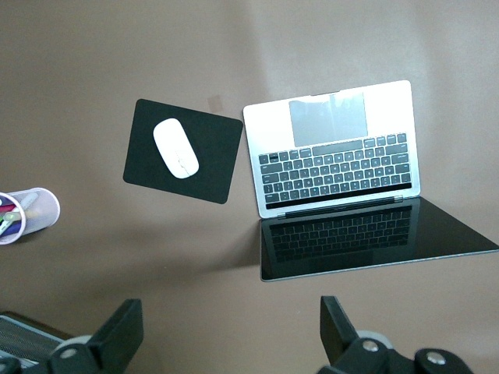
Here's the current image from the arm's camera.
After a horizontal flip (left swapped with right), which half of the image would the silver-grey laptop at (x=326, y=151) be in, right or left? Left
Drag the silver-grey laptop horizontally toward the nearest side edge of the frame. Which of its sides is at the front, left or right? Right
